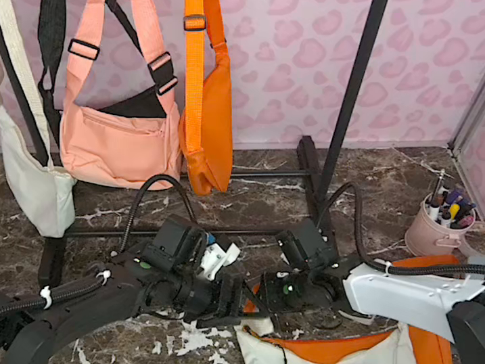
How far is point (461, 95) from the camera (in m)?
1.156
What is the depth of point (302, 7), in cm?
100.0
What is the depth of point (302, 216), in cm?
110.1
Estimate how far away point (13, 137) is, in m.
0.974
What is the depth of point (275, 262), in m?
1.026
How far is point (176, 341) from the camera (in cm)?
92.2
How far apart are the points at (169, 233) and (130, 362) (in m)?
0.310
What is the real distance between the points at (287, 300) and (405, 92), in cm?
60.8
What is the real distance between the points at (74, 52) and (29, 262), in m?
0.467
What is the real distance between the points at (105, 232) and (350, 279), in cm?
58.2
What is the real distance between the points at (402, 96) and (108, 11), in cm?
72.7
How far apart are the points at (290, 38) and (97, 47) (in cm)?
45.7
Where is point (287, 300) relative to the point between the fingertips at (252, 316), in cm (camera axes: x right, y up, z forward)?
5.8, 2.5, 0.8
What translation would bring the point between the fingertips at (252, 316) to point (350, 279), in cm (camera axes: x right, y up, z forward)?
10.7, 9.0, -16.8
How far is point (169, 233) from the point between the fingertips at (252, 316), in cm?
22.3
